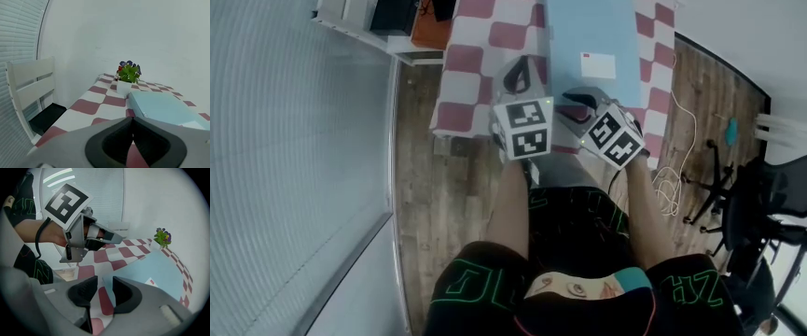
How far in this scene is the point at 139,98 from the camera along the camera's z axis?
29.0 cm

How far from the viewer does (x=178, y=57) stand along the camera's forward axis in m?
0.533

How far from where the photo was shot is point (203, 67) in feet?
1.564

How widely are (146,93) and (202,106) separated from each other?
113.7 cm

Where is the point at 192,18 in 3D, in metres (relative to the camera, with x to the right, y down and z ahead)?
(0.788, -0.658, 0.369)

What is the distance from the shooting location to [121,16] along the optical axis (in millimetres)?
556

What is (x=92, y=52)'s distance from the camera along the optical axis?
27.37 inches

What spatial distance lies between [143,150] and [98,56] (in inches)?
27.44

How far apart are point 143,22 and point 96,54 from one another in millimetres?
469

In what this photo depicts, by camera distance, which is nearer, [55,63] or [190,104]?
[190,104]

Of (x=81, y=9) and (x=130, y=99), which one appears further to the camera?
(x=81, y=9)

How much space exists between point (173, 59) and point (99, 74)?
67.7 centimetres

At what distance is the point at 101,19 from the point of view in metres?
0.597

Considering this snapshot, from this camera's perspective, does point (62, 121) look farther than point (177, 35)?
No

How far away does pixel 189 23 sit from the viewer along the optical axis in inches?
15.83

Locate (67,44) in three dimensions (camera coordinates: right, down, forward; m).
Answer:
(-0.348, -0.341, 0.718)

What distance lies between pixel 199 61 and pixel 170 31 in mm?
477

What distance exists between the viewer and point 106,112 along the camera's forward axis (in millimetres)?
261

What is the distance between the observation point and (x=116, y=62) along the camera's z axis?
677 mm

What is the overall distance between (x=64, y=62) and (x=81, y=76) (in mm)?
213

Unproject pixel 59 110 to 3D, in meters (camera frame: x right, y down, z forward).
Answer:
(-0.343, 0.191, 0.616)

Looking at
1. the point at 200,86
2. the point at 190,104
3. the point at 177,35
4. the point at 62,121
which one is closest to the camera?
the point at 62,121

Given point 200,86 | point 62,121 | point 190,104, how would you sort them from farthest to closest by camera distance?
point 200,86, point 190,104, point 62,121
